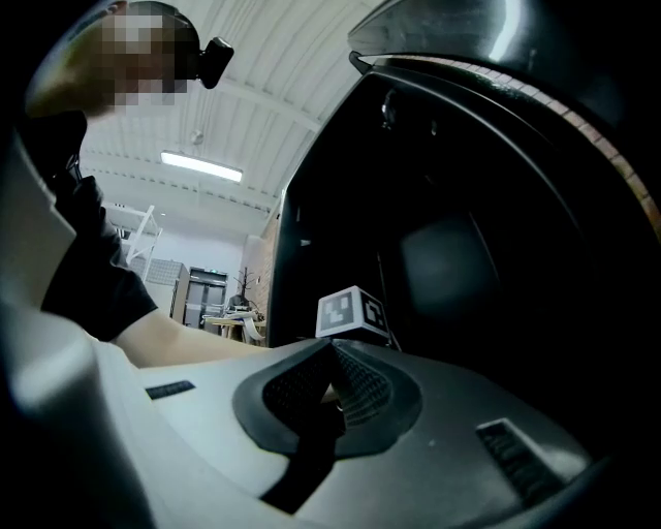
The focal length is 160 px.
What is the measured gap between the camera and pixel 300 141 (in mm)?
1773

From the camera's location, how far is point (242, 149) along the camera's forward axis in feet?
5.698

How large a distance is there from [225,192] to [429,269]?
3149 mm

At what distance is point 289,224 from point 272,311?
0.636 ft

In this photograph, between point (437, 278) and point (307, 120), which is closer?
point (437, 278)

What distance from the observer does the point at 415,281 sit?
373mm

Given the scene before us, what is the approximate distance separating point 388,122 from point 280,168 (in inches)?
98.43

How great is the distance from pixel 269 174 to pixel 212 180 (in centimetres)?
98.5

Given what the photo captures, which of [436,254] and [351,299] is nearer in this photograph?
[351,299]

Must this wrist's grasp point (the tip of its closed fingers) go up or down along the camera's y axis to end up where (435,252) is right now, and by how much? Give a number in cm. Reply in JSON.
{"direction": "up", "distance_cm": 7.5}

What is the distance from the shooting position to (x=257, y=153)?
6.073 ft

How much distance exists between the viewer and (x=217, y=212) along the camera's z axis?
96.48 inches

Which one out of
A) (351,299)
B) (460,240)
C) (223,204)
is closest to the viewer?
(351,299)

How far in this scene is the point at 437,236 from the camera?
342 mm

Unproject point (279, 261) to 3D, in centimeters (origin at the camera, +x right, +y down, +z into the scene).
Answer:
(-10.5, 0.1, 30.1)

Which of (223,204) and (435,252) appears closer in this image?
(435,252)

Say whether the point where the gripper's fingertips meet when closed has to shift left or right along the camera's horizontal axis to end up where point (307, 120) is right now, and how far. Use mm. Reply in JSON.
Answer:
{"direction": "left", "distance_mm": 279}

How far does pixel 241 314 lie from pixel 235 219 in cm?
220.3

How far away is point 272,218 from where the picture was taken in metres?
2.437

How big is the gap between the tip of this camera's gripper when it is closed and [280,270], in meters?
0.214

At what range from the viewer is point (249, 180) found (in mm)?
2255

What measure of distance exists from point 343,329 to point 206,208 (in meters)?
3.320

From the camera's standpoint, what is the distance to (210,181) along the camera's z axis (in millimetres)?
2035

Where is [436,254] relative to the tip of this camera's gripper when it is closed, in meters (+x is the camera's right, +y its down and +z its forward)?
(0.259, -0.070, 0.233)

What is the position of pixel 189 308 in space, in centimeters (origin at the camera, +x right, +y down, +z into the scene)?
(-469.6, 153.9, 396.3)

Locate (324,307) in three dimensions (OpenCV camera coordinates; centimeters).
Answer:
(-1.1, 6.8, 22.6)

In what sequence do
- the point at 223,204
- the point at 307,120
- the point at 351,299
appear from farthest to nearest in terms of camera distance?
the point at 223,204 → the point at 307,120 → the point at 351,299
